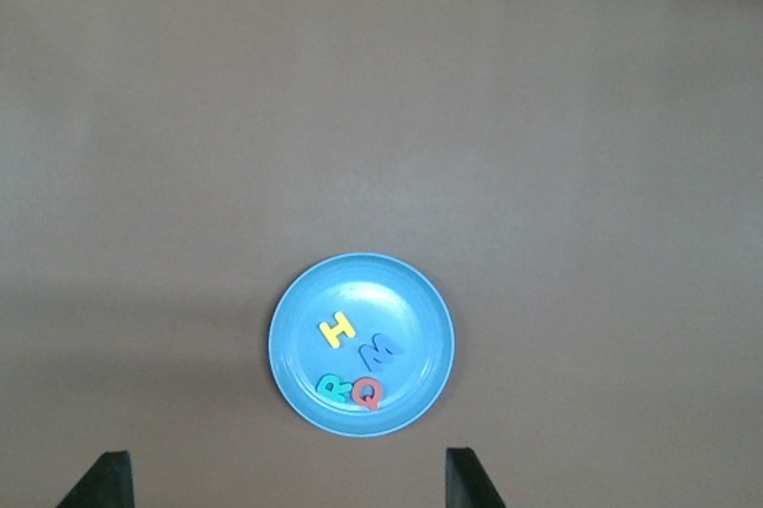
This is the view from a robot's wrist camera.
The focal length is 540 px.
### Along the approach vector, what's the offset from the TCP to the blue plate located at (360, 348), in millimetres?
410

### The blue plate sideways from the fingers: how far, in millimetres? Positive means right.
52

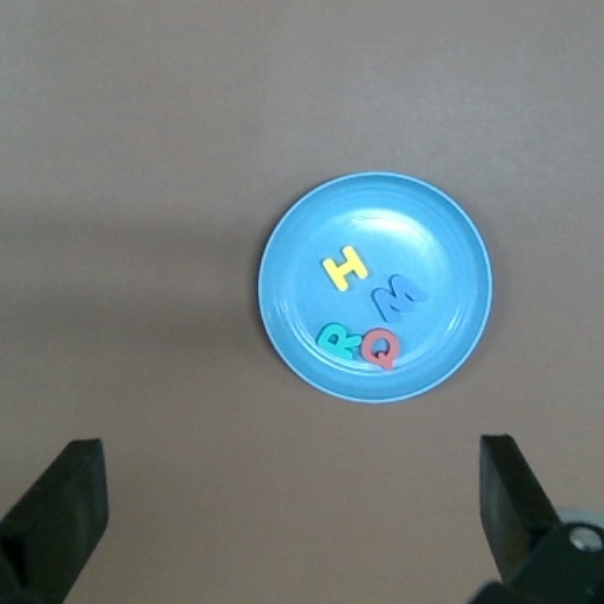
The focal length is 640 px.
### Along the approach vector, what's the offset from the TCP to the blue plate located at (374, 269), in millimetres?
387

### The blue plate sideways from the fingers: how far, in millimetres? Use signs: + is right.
47

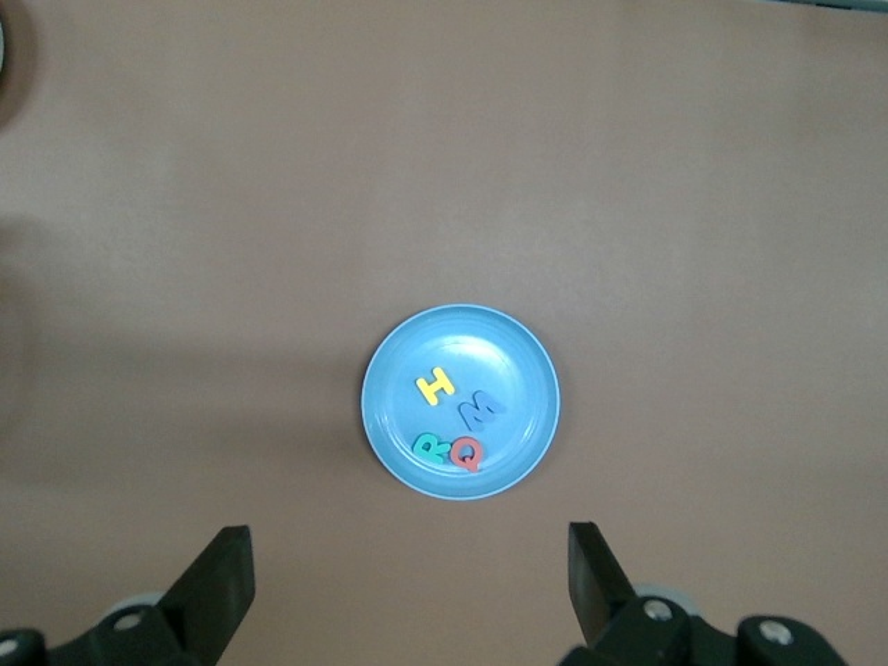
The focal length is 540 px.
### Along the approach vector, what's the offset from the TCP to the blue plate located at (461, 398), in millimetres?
383

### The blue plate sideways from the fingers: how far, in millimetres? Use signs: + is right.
29

